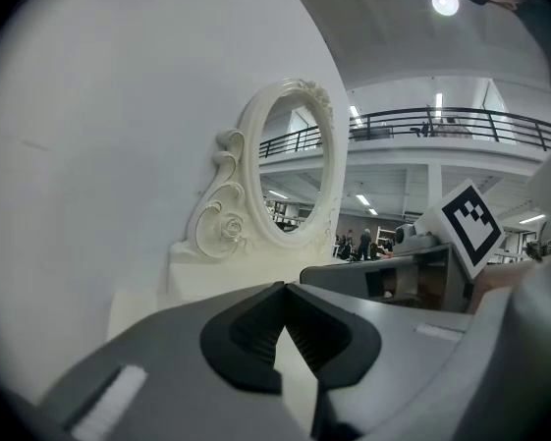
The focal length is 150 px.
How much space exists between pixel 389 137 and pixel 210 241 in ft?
12.191

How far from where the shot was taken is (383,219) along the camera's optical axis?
17.953 ft

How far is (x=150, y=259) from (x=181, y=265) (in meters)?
0.074

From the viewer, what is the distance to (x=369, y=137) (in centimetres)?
254.4

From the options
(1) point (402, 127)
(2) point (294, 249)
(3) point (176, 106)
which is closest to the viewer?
(3) point (176, 106)

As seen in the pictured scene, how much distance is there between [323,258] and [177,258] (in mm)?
660

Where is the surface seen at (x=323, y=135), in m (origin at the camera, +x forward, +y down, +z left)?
(0.655, -0.431, -0.240)

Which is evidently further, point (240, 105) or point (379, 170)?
point (379, 170)

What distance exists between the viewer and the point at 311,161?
130.46 inches

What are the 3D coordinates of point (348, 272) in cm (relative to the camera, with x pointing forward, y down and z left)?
(11.2, 4.4, -6.0)

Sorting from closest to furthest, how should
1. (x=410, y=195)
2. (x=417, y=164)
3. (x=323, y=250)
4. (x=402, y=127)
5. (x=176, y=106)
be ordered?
(x=176, y=106), (x=323, y=250), (x=417, y=164), (x=402, y=127), (x=410, y=195)

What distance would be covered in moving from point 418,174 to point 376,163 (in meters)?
1.003

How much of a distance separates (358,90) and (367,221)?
501.4 cm

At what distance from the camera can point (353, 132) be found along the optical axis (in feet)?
9.408

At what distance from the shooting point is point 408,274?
0.293 feet

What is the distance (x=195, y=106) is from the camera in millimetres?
274

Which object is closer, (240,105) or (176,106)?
(176,106)

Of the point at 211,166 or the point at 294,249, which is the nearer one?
the point at 211,166

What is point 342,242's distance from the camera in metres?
5.831

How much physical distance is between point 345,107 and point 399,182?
3.132 m

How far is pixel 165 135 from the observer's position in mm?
248

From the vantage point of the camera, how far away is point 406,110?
2.163 m

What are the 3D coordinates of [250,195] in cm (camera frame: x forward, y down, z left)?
(37.1, -6.2, 6.3)
